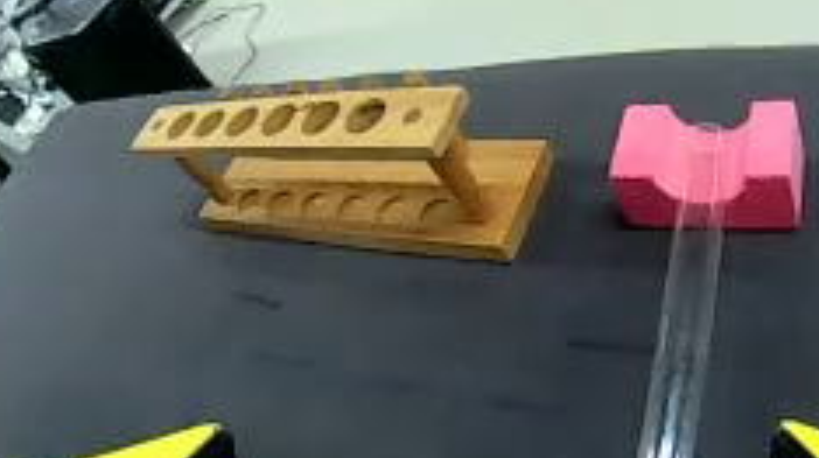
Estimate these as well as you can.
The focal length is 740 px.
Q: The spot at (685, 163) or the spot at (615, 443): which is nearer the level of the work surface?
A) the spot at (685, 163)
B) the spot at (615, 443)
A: B) the spot at (615, 443)
